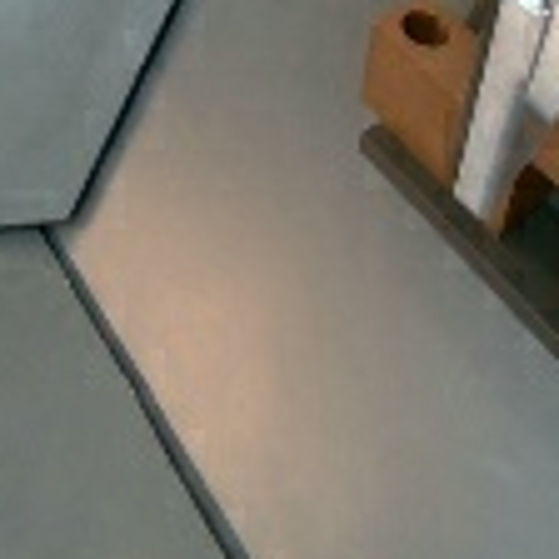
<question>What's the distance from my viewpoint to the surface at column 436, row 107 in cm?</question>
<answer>Around 28.3 cm.</answer>
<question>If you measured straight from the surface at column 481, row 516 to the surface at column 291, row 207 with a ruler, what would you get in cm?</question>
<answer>Looks like 13.0 cm.</answer>
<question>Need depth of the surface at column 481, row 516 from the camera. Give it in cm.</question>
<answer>Depth: 30.7 cm.</answer>
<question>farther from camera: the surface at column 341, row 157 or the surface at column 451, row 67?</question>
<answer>I'd go with the surface at column 341, row 157.</answer>
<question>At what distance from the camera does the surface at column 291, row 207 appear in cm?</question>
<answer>About 36.5 cm.</answer>
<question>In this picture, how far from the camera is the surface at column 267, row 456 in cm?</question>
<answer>36.1 cm or so.</answer>
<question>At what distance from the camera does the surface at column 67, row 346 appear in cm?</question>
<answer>I'd say 41.2 cm.</answer>
